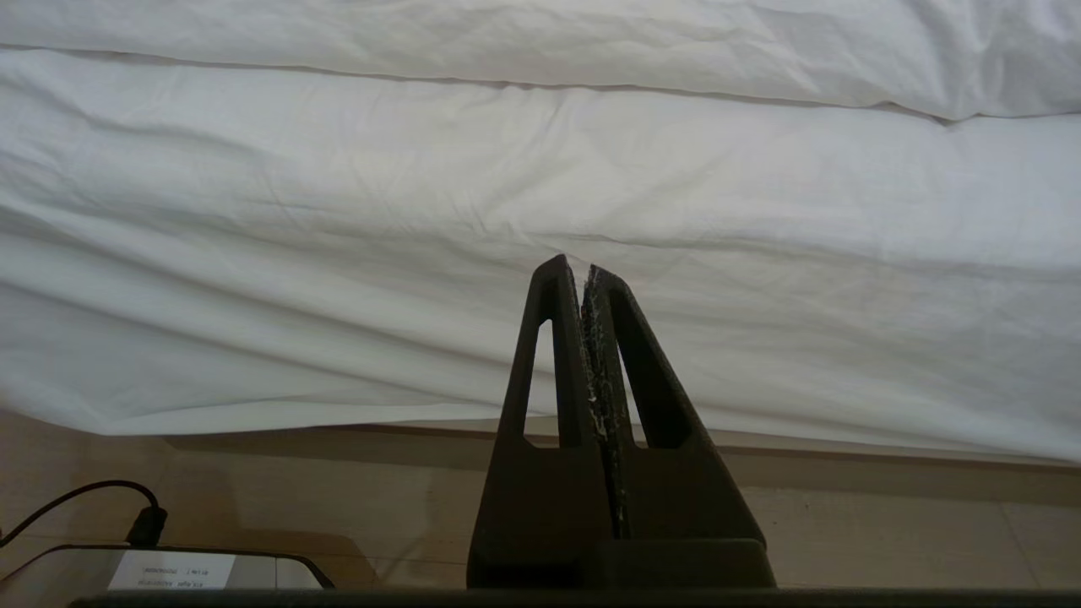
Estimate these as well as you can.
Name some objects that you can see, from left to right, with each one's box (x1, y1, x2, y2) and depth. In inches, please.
- white bed sheet: [0, 49, 1081, 461], 15.0 in
- white bed sheet: [0, 0, 1081, 120], 13.3 in

